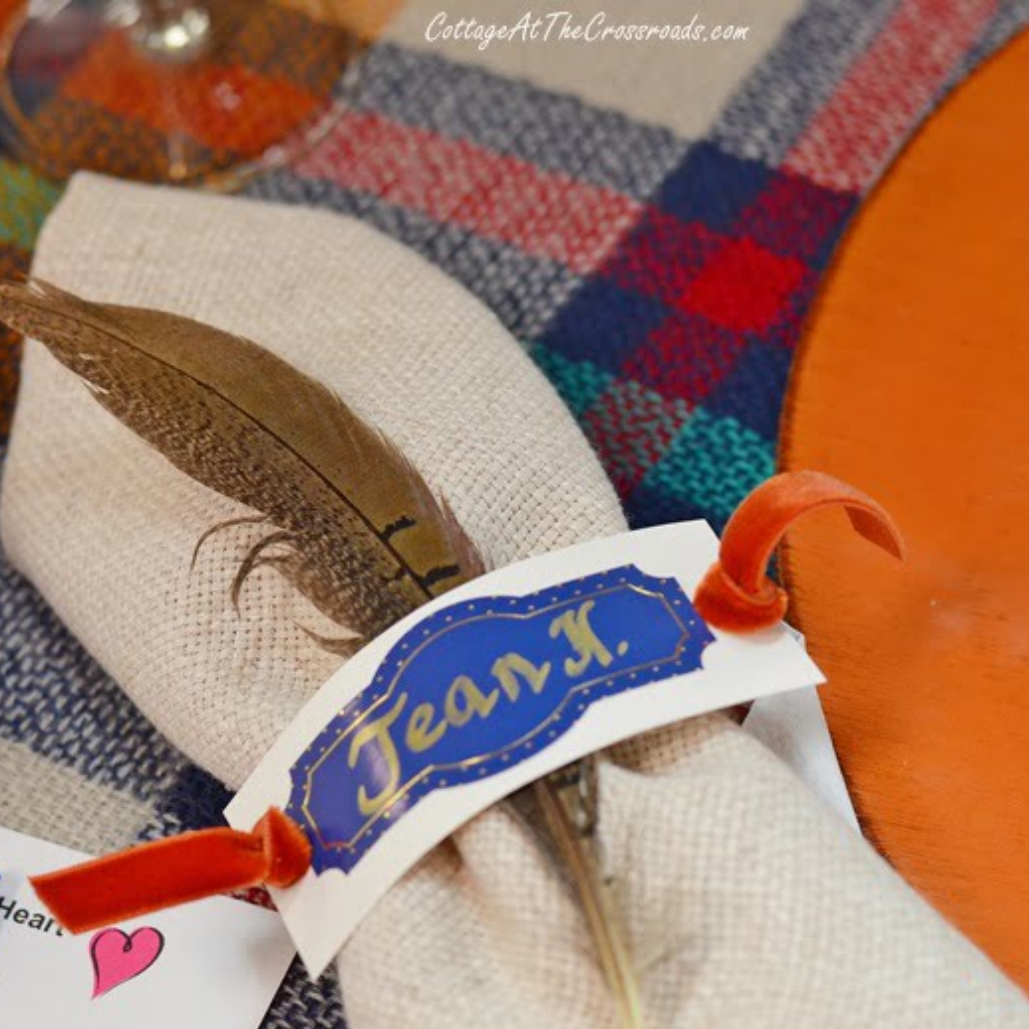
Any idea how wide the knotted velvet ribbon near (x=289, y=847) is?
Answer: 0.012 metres
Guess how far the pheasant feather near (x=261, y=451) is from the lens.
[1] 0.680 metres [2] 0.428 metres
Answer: 2
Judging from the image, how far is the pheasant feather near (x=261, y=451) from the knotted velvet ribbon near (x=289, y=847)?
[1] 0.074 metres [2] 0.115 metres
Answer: 1
